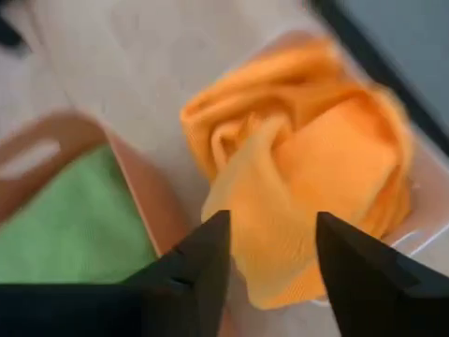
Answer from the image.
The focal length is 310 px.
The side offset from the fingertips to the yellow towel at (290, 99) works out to 0.9 inches right.
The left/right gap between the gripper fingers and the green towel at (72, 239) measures 6.4 inches left.
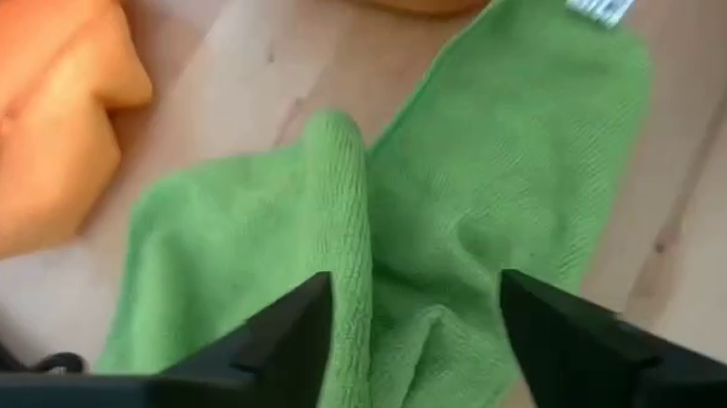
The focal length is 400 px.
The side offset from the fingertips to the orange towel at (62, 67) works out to 7.6 inches left.
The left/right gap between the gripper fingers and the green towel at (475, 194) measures 1.2 inches right.
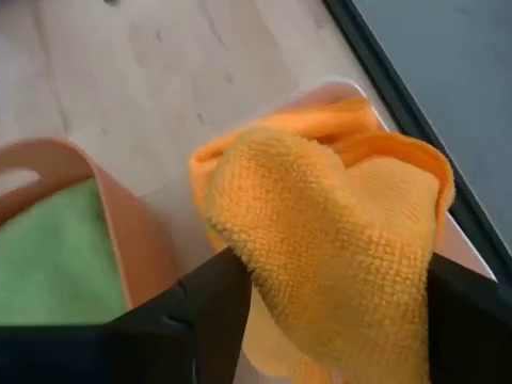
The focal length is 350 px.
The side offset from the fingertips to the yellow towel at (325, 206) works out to 0.1 inches left.
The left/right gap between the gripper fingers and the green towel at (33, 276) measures 7.7 inches left.
